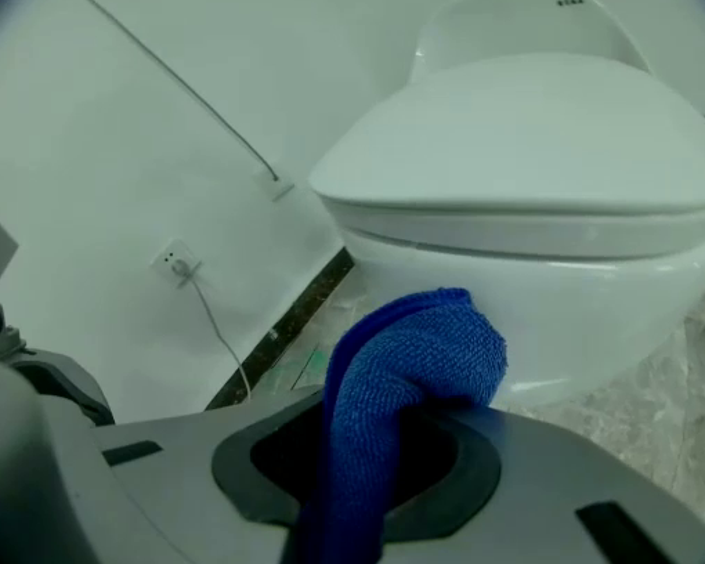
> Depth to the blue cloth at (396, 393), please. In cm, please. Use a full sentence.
Looking through the camera, the blue cloth at (396, 393) is about 7.1 cm away.
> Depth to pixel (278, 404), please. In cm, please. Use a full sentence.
Looking through the camera, pixel (278, 404) is about 8.1 cm away.
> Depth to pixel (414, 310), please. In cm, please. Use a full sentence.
Looking through the camera, pixel (414, 310) is about 9.3 cm away.
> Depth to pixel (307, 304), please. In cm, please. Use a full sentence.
Looking through the camera, pixel (307, 304) is about 67.4 cm away.
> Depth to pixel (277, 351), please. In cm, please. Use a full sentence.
Looking through the camera, pixel (277, 351) is about 62.7 cm away.
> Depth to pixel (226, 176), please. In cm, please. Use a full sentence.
Looking through the camera, pixel (226, 176) is about 45.0 cm away.
